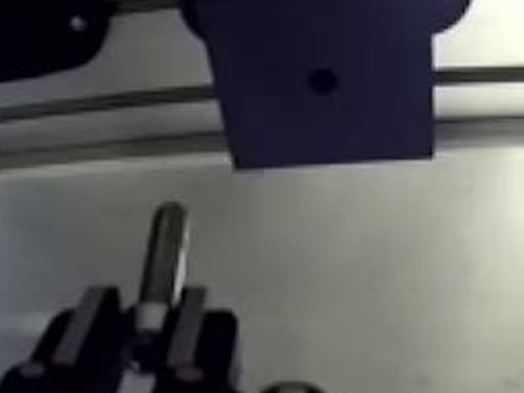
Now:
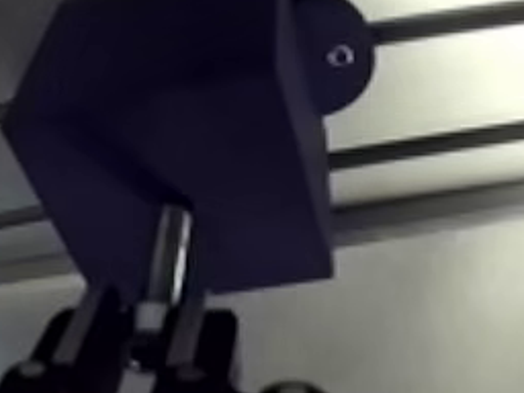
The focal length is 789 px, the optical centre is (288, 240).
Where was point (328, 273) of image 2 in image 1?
[430, 154]
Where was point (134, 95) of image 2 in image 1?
out of view
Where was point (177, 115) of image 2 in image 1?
[344, 7]
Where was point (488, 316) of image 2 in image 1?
[523, 230]
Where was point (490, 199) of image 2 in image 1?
out of view
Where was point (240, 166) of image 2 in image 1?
[383, 54]
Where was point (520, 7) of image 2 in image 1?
out of view
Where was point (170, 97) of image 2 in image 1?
out of view
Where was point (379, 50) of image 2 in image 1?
out of view
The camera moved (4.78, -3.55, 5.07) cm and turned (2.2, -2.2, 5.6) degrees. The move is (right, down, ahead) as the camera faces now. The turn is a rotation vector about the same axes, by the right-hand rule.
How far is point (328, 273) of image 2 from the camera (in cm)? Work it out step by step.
In image 1: (430, 154)
Lens distortion: small
Corrected for the turn = (430, 154) rotated by (-2.2, 2.2, -5.6) degrees = (453, 169)
Shift in x = 453 - 328 = 125 px
Pixels from centre = 453 - 288 = 165 px
Depth = (focal length * move right - pixels from centre * move ahead) / shift = (789 * 4.78 - 165 * 5.07) / 125 = (3771.42 - 836.55) / 125 = 2934.87 / 125 = 23.5 cm
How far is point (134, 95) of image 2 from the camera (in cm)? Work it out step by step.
In image 1: out of view, so can't triangulate
Depth: about 18.9 cm
